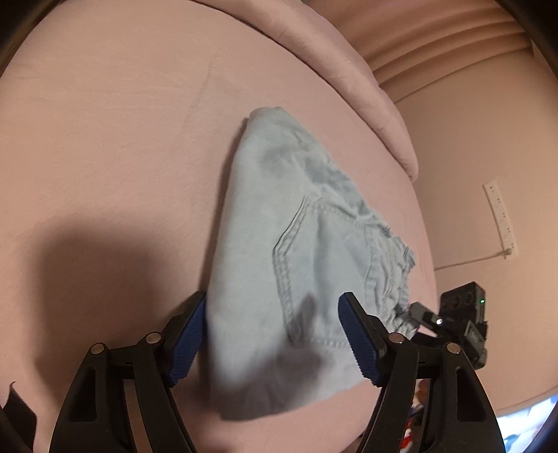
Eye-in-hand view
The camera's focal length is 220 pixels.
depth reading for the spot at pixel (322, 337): 128 millimetres
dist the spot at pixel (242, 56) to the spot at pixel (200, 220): 230 millimetres
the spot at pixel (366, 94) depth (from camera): 408 millimetres
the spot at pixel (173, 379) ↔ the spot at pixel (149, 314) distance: 41 millimetres
